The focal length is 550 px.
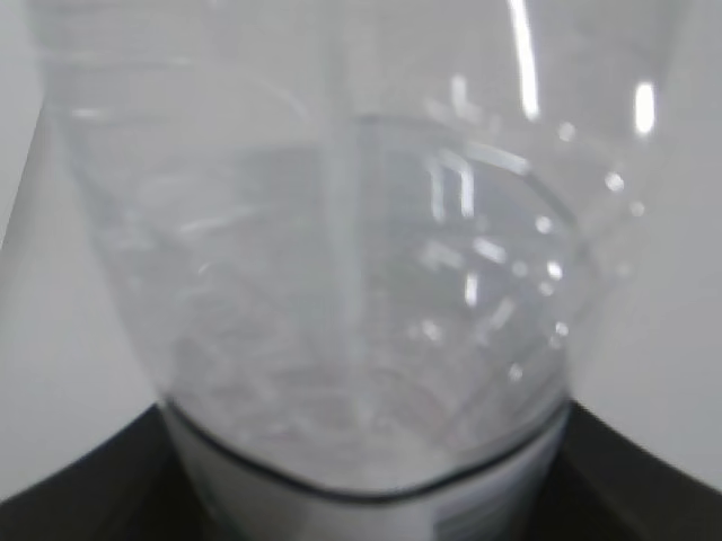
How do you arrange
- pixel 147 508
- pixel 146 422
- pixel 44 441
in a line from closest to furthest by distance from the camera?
pixel 147 508, pixel 146 422, pixel 44 441

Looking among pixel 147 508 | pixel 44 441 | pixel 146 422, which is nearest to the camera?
pixel 147 508

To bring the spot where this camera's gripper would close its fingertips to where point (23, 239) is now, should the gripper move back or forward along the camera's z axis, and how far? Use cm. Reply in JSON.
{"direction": "forward", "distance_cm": 37.1}

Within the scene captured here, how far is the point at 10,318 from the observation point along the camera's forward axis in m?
0.469

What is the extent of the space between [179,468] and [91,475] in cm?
1.1

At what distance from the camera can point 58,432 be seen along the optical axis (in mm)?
432

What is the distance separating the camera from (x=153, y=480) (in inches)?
2.77

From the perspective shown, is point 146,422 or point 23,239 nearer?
point 146,422

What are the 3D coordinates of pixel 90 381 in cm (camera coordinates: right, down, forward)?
(-21.8, 10.5, 44.5)

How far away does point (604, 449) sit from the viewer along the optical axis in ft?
0.259

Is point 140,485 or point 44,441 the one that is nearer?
point 140,485

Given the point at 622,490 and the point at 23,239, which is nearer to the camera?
the point at 622,490

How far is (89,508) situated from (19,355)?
46.9 centimetres

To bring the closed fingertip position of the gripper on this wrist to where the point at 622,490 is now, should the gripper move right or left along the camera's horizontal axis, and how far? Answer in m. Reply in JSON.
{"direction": "right", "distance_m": 0.033}

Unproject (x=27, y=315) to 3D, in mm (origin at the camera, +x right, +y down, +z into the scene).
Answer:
(-282, 54, 469)

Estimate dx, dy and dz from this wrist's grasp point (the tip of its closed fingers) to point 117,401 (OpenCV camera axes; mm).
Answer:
(-192, 94, 317)

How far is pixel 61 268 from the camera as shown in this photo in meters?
0.482

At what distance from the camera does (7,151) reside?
487mm

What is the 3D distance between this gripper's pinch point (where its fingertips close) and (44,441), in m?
0.413

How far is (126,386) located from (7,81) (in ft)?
0.932

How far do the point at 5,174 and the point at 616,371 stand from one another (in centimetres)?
50.4

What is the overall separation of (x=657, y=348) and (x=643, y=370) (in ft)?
0.042

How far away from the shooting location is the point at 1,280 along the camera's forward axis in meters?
0.480

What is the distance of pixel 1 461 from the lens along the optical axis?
42.6 cm

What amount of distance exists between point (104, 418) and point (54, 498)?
1.363 feet

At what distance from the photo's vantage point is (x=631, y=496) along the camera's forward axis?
0.219 ft

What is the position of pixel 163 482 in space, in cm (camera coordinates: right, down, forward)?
(-2.5, 3.0, 7.1)
